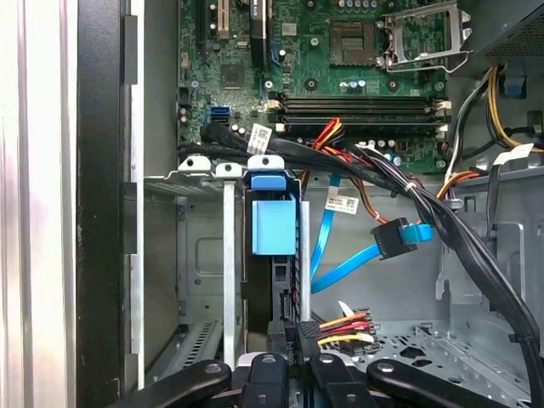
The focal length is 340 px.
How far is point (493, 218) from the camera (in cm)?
23.4
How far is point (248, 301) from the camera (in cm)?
16.6
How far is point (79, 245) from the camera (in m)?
0.143
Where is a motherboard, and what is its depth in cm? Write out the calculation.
Position in the image: (286, 65)
Opposite edges: (178, 86), (445, 86)
Apparent size = 445 − 178 = 267 px
Real size ≈ 24.4 cm
Distance from the camera = focal length × real size ÷ apparent size = 340 × 24.4 ÷ 267 = 31.1 cm
